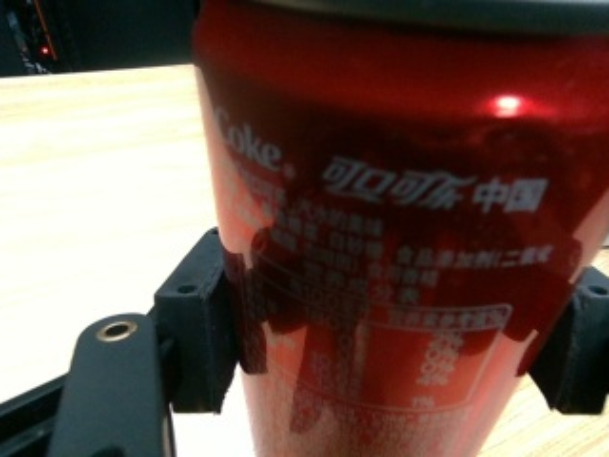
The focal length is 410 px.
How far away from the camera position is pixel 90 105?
0.38m

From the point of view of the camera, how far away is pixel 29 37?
151.3 centimetres

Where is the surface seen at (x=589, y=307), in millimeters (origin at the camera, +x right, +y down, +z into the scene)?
(49, 14, 67)

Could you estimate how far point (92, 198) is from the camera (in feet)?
0.87

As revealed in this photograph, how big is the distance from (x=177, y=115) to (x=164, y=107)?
2.4 cm

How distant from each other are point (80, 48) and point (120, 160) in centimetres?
166.8

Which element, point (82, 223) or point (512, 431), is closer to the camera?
point (512, 431)

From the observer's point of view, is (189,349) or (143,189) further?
(143,189)

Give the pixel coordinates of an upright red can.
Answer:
(419, 237)

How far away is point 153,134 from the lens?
13.34 inches

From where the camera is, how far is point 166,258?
223 millimetres

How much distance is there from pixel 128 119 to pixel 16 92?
0.427ft

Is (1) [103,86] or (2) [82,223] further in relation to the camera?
(1) [103,86]

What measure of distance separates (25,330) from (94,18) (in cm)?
173.3

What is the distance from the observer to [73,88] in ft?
1.35

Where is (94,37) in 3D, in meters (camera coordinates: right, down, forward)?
(-0.795, -0.727, 1.610)

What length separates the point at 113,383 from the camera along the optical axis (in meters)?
0.06

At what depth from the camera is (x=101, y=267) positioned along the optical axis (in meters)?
0.22
